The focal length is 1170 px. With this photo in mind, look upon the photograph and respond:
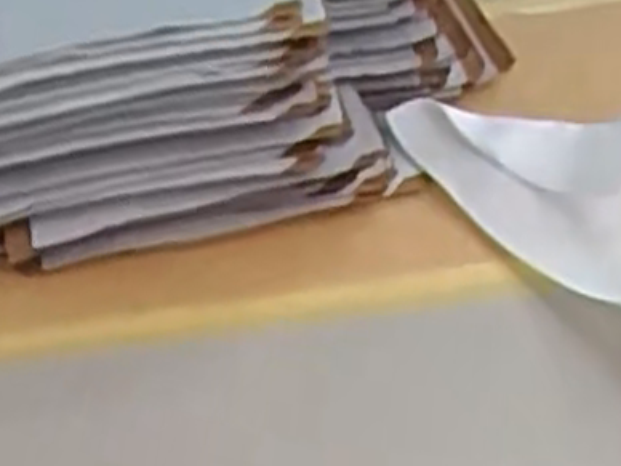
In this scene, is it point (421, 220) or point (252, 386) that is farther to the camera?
point (421, 220)

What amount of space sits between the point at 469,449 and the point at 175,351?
0.336 feet

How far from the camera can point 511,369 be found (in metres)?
0.388

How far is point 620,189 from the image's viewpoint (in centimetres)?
42.6

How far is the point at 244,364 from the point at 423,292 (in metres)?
0.068

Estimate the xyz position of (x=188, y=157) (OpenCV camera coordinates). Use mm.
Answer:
(-44, -27, 415)

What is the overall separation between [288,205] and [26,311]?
0.103 meters

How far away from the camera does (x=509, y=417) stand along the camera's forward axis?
1.238 feet

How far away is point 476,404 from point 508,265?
0.201 ft

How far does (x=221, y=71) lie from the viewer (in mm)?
397

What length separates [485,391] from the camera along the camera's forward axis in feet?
1.256

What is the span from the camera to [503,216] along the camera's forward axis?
440mm

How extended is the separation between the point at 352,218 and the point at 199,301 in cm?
6.6

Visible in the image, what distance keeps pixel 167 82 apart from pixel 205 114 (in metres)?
0.018

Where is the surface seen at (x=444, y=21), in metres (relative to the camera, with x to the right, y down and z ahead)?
(0.054, -0.085, 0.470)

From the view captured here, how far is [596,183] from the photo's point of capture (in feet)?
1.424

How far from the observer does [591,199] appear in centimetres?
43.0

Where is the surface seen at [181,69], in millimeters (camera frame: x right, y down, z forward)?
(-44, -56, 399)

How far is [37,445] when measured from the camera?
0.367 m

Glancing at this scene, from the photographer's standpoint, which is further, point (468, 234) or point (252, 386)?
point (468, 234)
